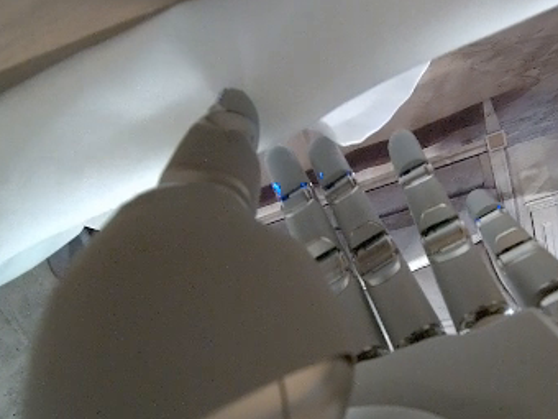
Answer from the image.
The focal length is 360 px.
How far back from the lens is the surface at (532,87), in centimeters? ~49.1 centimeters.
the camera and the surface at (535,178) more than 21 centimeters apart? Yep.
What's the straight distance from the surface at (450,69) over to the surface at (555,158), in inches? ~8.1 inches.
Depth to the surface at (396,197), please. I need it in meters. ~0.622 meters.
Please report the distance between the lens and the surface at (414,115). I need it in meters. ~0.586 meters.
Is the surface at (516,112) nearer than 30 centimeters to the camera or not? Nope.
